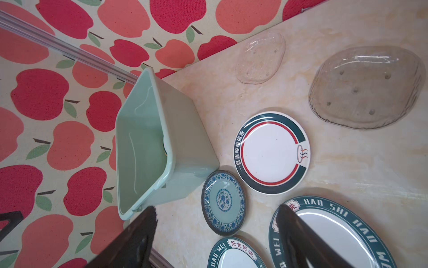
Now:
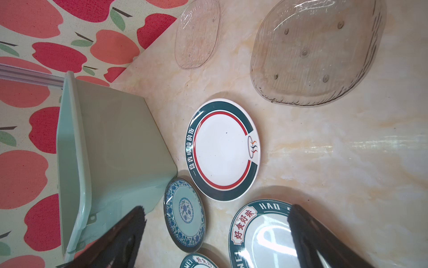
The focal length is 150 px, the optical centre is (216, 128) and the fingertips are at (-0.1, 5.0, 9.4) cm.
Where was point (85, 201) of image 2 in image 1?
[171, 167]
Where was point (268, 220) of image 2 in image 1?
[310, 213]
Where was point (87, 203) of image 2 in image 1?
[172, 169]
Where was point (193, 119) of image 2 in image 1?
[246, 124]
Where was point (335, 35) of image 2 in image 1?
[382, 82]
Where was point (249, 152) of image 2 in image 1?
[298, 158]
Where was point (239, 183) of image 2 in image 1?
[285, 182]
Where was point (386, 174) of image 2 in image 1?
[417, 188]
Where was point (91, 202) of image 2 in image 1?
[174, 170]
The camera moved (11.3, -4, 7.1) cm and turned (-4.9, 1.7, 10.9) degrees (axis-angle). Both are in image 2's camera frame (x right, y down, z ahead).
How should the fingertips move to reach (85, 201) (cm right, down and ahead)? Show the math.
Match in image 1: (171, 167)
Lens distortion: small
With the camera's turn undone = (171, 167) rotated by (4.9, -1.7, -10.9) degrees = (174, 162)
Parallax in x = 174 - 85 = 89 px
Pixels from centre = 174 - 216 = -42 px
Depth = (focal length * move right - pixels from centre * move ahead) / parallax = (150 * 11.3 - (-42) * 7.1) / 89 = (1695 - (-298.2)) / 89 = 1993.2 / 89 = 22.4 cm
Right of the camera ≈ -19.6 cm
Down from the camera ≈ 10.3 cm
From the fingertips = (right, down, depth) - fingertips = (-19.6, 10.3, 22.4) - (-0.1, 5.0, 9.4) = (-19.5, 5.3, 13.0) cm
If I closed now, would that point be between the fingertips? no
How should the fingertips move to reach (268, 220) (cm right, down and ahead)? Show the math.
Match in image 1: (310, 213)
Lens distortion: small
With the camera's turn undone = (310, 213) rotated by (4.9, -1.7, -10.9) degrees = (313, 178)
Parallax in x = 313 - 268 = 45 px
Pixels from centre = 313 - 216 = 97 px
Depth = (focal length * move right - pixels from centre * move ahead) / parallax = (150 * 11.3 - 97 * 7.1) / 45 = (1695 - 688.7) / 45 = 1006.3 / 45 = 22.4 cm
Right of the camera ≈ 7.8 cm
Down from the camera ≈ 12.9 cm
From the fingertips = (right, down, depth) - fingertips = (7.8, 12.9, 22.4) - (-0.1, 5.0, 9.4) = (7.9, 7.9, 13.0) cm
If I closed now, would that point be between the fingertips? no
